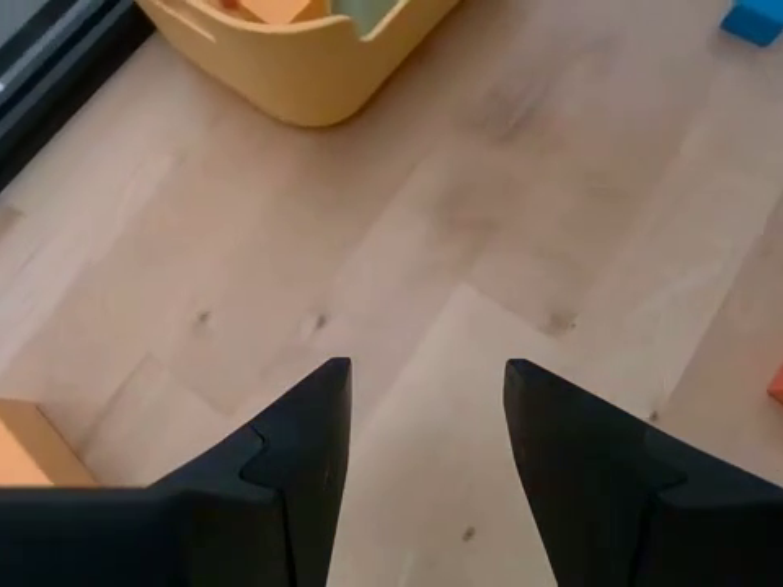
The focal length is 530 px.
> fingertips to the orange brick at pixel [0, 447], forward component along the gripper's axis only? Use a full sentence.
Along where the gripper points, the separation between its tips and the orange brick at pixel [0, 447] is 0.062 m.
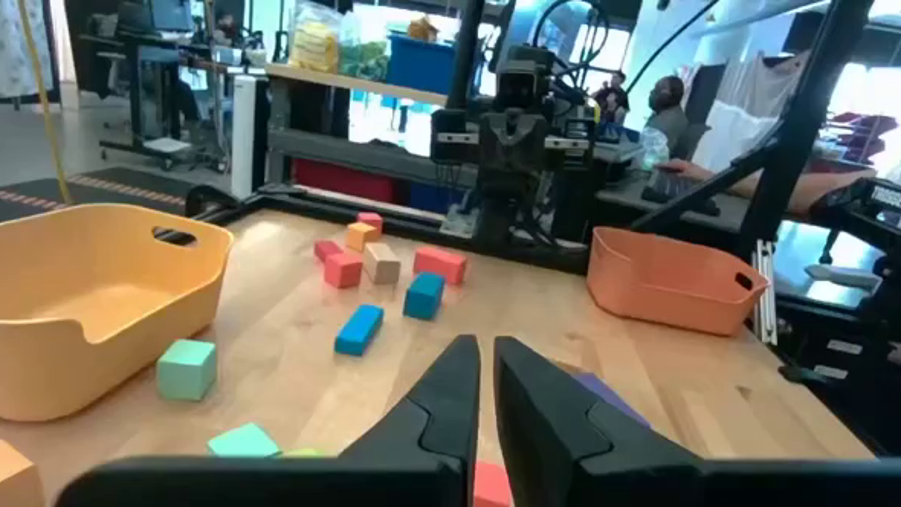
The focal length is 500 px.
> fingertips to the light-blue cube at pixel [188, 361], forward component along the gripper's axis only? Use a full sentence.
Along where the gripper points, the separation between its tips and the light-blue cube at pixel [188, 361] is 0.201 m.
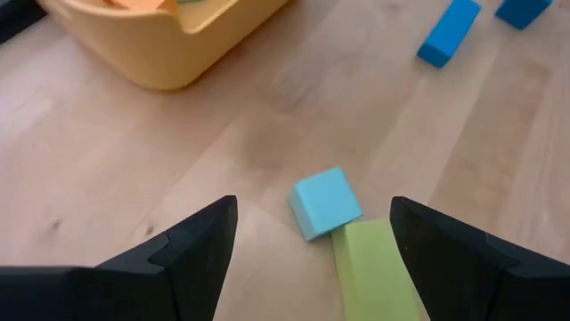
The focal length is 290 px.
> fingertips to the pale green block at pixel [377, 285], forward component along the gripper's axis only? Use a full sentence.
Along where the gripper points, the separation between its tips and the pale green block at pixel [377, 285] is 0.017 m.
